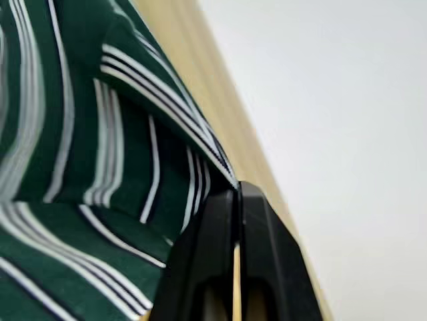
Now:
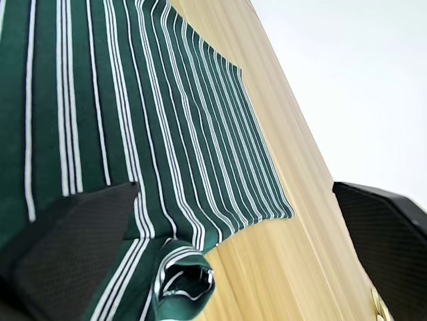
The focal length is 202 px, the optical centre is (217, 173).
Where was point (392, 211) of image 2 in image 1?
on the gripper
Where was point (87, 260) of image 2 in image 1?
on the gripper
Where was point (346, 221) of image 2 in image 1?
on the gripper
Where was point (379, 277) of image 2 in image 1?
on the gripper
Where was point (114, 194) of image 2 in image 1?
on the gripper
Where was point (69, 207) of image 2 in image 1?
on the gripper
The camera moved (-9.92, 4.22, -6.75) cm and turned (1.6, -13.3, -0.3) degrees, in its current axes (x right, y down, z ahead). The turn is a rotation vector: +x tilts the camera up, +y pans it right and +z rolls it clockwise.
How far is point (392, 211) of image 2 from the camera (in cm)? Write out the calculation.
In image 1: it moves with the camera, so can't triangulate
Estimated depth ~ 6.3 cm
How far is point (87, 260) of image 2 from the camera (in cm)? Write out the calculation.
In image 1: it moves with the camera, so can't triangulate
Estimated depth ~ 6.7 cm
